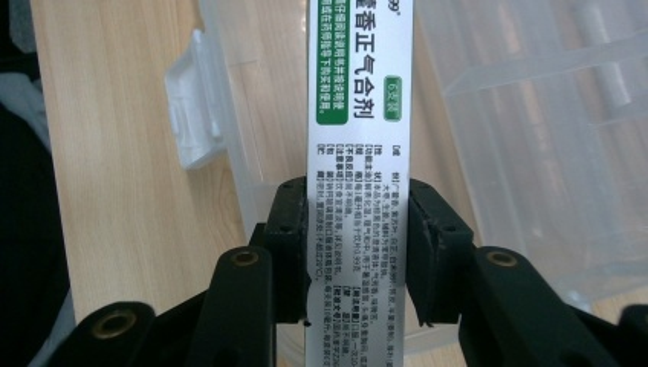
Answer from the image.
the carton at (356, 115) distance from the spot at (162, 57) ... 251 mm
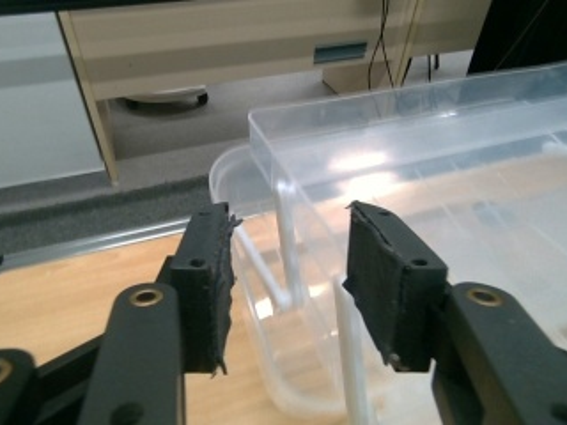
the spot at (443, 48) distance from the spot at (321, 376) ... 1630 mm
